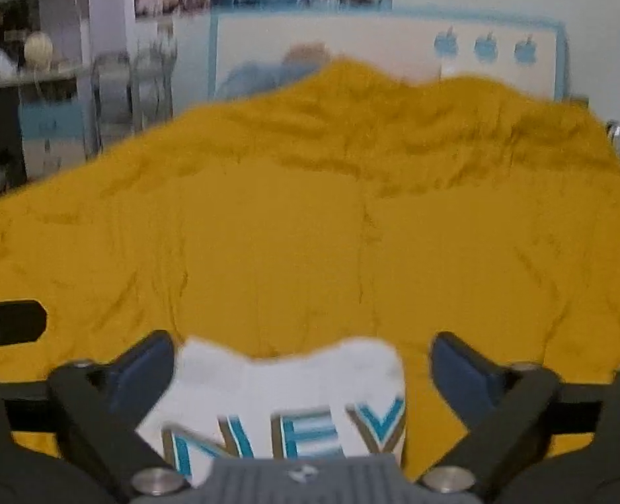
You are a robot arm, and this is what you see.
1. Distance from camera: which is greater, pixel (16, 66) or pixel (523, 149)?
Checking pixel (16, 66) against pixel (523, 149), the farther from the camera turns out to be pixel (16, 66).
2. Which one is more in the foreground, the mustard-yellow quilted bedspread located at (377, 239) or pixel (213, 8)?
Depth-wise, of the mustard-yellow quilted bedspread located at (377, 239) and pixel (213, 8), the nearer is the mustard-yellow quilted bedspread located at (377, 239).
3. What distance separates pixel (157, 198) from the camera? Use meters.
Looking through the camera, pixel (157, 198) is about 1.02 m away.
